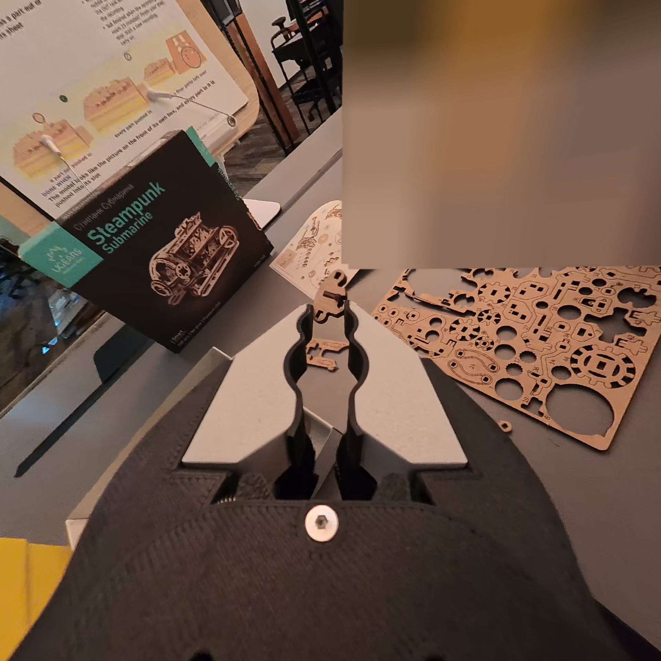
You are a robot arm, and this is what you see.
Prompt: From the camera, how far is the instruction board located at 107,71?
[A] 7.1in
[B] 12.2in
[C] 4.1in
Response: B

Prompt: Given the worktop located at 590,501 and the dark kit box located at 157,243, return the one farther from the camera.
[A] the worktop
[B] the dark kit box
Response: B

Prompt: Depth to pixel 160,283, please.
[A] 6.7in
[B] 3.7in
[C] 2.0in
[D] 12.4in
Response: D

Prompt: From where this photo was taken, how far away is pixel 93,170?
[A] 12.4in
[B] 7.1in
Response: A

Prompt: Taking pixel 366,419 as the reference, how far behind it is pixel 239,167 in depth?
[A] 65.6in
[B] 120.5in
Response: B

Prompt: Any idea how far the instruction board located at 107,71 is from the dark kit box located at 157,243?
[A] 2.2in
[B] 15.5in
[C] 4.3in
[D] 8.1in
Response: D

